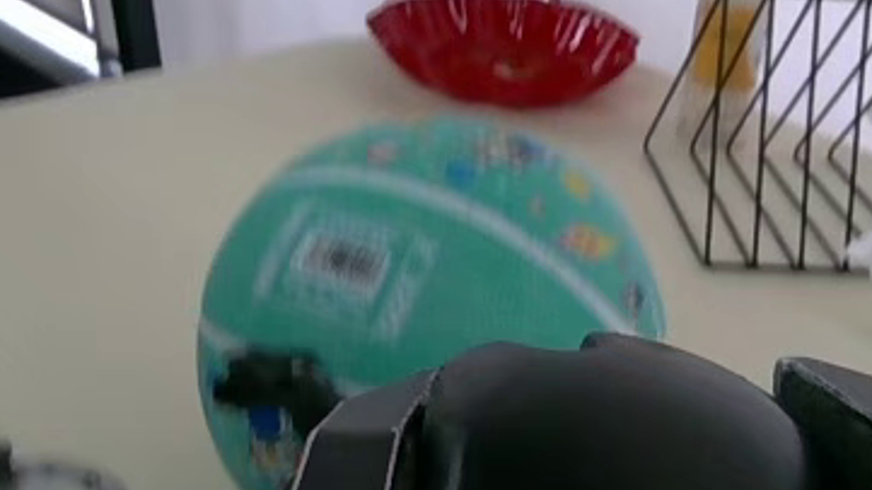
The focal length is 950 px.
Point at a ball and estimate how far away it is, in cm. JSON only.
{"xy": [411, 245], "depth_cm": 28.6}
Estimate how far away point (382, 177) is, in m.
0.30
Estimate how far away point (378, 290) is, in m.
0.28
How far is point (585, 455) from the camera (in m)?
0.07
